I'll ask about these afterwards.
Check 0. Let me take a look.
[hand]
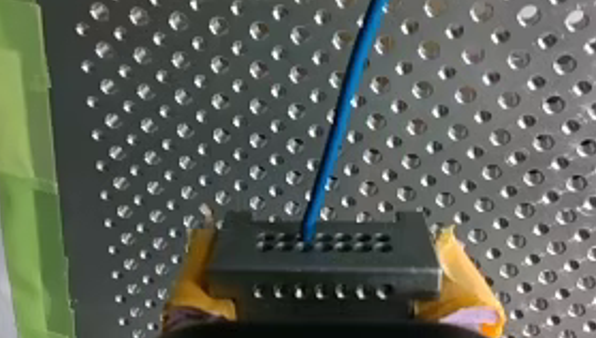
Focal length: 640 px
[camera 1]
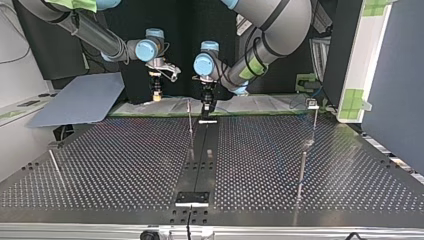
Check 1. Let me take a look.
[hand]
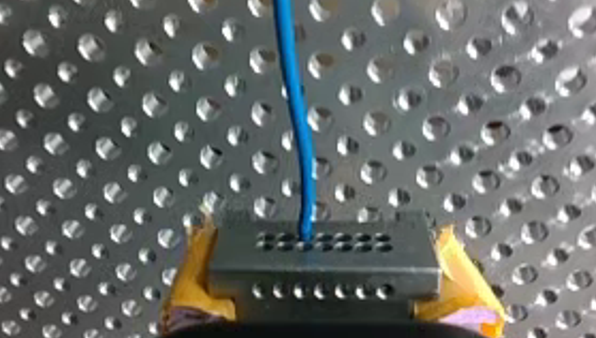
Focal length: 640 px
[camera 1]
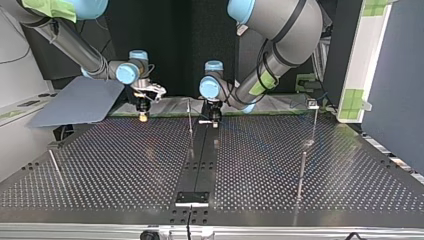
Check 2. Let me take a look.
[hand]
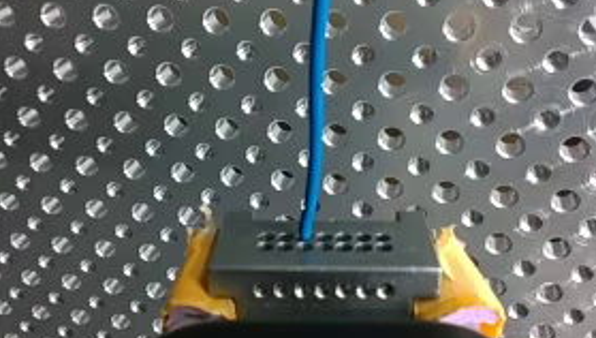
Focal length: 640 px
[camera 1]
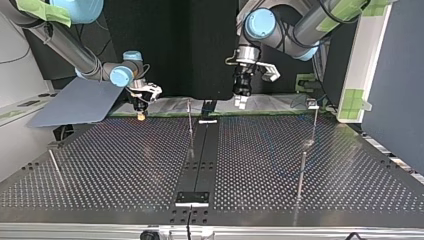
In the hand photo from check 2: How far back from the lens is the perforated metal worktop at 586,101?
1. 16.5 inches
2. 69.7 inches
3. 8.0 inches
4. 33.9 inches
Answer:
3
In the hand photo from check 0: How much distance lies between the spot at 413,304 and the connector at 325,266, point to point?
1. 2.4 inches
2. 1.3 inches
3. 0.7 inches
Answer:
3
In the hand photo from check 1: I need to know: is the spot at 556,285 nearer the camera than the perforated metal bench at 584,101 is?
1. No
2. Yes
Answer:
1
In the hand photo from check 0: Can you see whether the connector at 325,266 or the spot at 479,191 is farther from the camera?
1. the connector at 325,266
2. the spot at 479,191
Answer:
2
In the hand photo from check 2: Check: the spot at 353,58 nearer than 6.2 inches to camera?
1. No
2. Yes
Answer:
1
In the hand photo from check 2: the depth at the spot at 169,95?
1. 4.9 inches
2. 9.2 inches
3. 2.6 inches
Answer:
2
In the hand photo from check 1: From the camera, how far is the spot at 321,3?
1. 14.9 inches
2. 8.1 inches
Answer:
2
